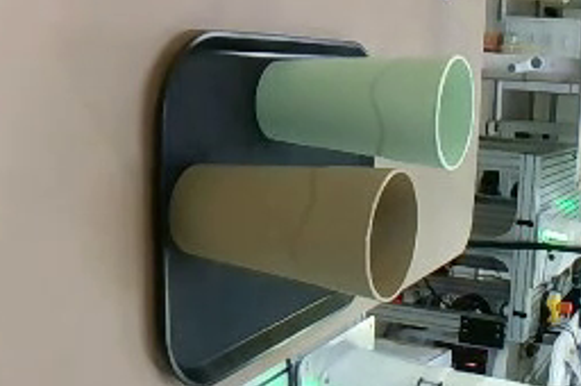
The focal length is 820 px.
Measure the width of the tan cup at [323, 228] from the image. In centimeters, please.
7.0 centimeters.
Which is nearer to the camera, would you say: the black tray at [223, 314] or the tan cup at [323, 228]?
The tan cup.
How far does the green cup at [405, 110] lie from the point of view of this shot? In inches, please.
22.9 inches.
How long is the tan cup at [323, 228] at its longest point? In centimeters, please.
17.3 centimeters.
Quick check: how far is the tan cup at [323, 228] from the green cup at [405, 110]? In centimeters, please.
12.8 centimeters.
